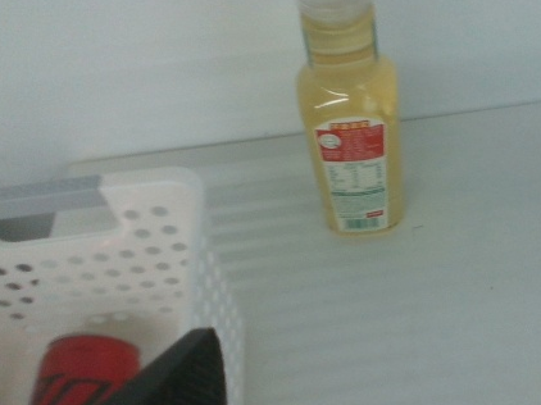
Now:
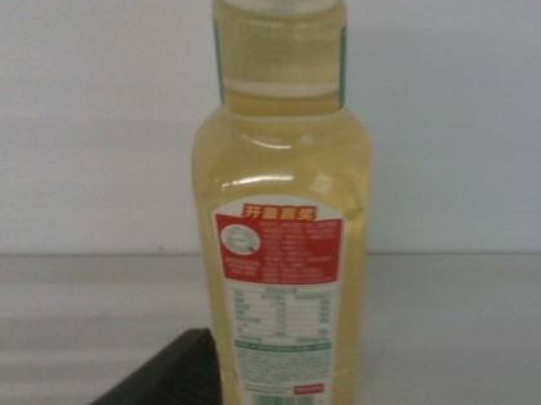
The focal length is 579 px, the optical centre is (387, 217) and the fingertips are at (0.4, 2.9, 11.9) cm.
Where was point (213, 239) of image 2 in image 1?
[315, 142]
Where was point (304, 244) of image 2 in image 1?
[364, 139]
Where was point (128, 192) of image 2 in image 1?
[239, 100]
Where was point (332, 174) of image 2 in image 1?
[374, 97]
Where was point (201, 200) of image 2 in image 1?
[306, 123]
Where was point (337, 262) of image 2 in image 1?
[383, 146]
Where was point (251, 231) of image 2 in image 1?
[335, 136]
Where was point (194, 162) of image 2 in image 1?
[298, 98]
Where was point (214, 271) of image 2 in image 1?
[316, 157]
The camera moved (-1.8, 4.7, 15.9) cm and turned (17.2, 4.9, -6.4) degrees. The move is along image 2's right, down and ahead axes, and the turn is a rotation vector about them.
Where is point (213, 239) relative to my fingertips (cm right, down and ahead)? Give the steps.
Match in image 1: (315, 142)
Lens distortion: small
Without the rotation = (315, 142) rotated by (-17.2, -4.9, 6.4) degrees = (263, 307)
Disparity in y = 307 - 239 = 68 px
Pixels from centre = 307 - 217 = 90 px
Depth = (focal length * move down - pixels from centre * move ahead) / disparity = (579 * 4.7 - 90 * 15.9) / 68 = (2721.3 - 1431) / 68 = 1290.3 / 68 = 19.0 cm
Right of the camera = (x - centre x) * depth / focal length = (213 - 387) * 19.0 / 579 = -5.7 cm
Down from the camera = (y - centre y) * depth / focal length = (239 - 217) * 19.0 / 579 = 0.7 cm
Offset = (right, down, depth) - fingertips = (-5.7, 0.7, 19.0) - (0.4, 2.9, 11.9) = (-6.1, -2.2, 7.1) cm
Would closing now pinch that exact spot? no
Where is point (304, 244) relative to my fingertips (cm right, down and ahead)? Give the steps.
Match in image 1: (364, 139)
Lens distortion: small
Without the rotation = (364, 139) rotated by (-17.2, -4.9, 6.4) degrees = (313, 309)
Disparity in y = 309 - 244 = 65 px
Pixels from centre = 309 - 217 = 92 px
Depth = (focal length * move down - pixels from centre * move ahead) / disparity = (579 * 4.7 - 92 * 15.9) / 65 = (2721.3 - 1462.8) / 65 = 1258.5 / 65 = 19.4 cm
Right of the camera = (x - centre x) * depth / focal length = (304 - 387) * 19.4 / 579 = -2.8 cm
Down from the camera = (y - centre y) * depth / focal length = (244 - 217) * 19.4 / 579 = 0.9 cm
Offset = (right, down, depth) - fingertips = (-2.8, 0.9, 19.4) - (0.4, 2.9, 11.9) = (-3.2, -2.0, 7.5) cm
Would closing now pinch that exact spot? no
